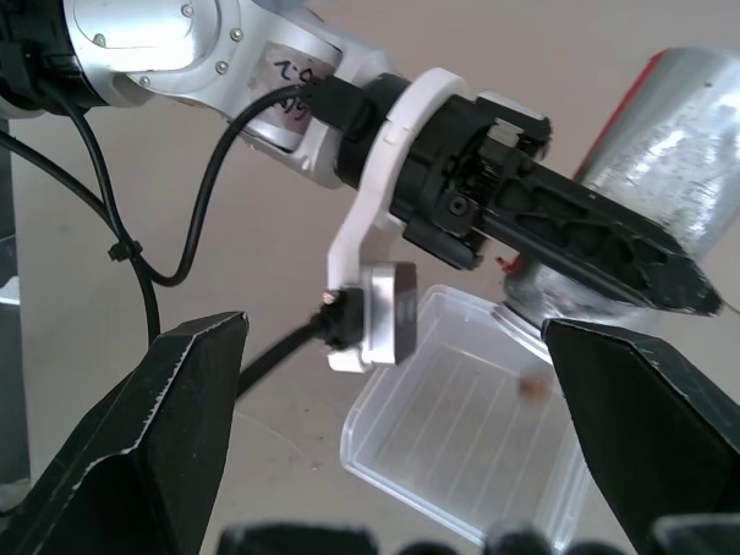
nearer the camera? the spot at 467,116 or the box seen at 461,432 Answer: the spot at 467,116
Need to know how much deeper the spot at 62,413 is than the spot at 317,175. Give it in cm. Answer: roughly 8.5 centimeters
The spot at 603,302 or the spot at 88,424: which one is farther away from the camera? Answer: the spot at 603,302
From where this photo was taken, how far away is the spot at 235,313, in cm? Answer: roughly 9.9 centimeters
